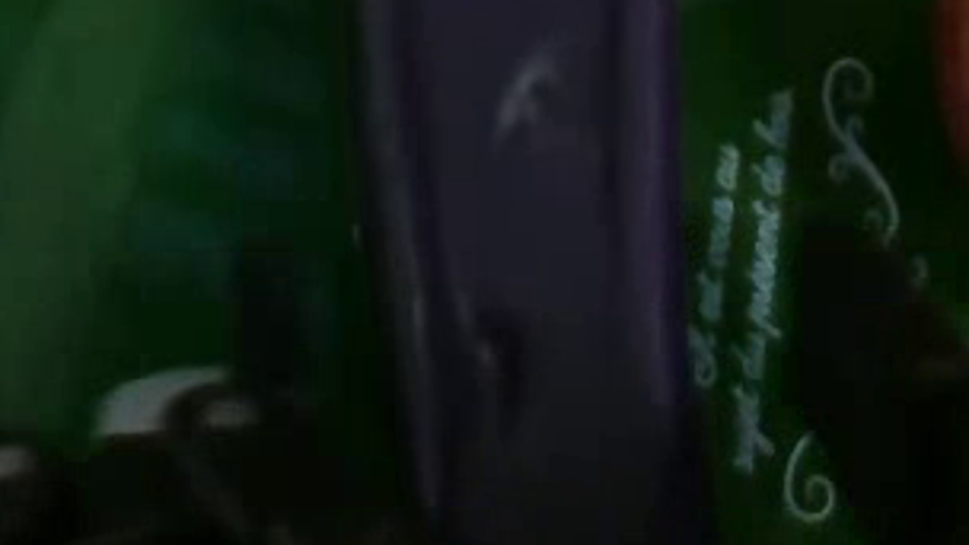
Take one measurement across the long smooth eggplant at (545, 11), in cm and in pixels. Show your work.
Physical size ~ 3.0 cm
Edges: (359, 20), (674, 6)
Apparent size = sqrt((674 - 359)**2 + (20 - 6)**2) = 315 px
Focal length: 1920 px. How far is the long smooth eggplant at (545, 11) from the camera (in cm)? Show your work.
Distance = focal length * physical size / apparent size = 1920 * 3.0 / 315 = 18.3 cm
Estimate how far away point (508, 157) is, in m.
0.18
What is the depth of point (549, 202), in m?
0.18
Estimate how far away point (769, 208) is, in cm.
22.0
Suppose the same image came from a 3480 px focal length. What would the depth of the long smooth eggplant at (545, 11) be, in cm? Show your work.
Distance = focal length * physical size / apparent size = 3480 * 3.0 / 315 = 33.1 cm
